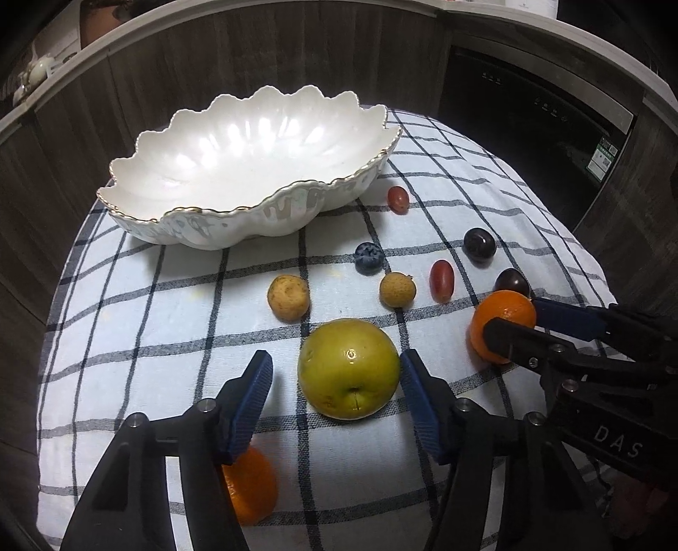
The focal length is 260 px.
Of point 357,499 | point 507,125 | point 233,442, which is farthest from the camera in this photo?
point 507,125

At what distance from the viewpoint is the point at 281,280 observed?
149 millimetres

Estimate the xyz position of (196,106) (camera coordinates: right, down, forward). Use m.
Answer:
(-0.392, -0.517, 0.519)

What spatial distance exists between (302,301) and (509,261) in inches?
6.90

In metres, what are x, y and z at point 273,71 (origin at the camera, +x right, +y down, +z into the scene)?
(-0.167, -0.591, 0.508)

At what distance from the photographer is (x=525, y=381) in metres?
0.131

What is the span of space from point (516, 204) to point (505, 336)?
20.7 centimetres

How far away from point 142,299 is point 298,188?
149 mm

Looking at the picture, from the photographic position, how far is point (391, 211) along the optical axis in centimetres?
21.9

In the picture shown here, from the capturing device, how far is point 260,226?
14.6cm

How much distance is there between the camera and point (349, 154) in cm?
24.6

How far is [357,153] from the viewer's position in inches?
9.28

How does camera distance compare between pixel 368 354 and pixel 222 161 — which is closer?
pixel 368 354

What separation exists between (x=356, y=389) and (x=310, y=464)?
0.055 meters

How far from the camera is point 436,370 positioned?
0.460 ft

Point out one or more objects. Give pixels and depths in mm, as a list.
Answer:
- checked cloth [170, 339]: 146 mm
- empty white bowl [237, 212]: 126 mm
- green apple [348, 368]: 95 mm

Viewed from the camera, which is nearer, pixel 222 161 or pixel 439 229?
pixel 439 229

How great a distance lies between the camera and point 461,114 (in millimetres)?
580
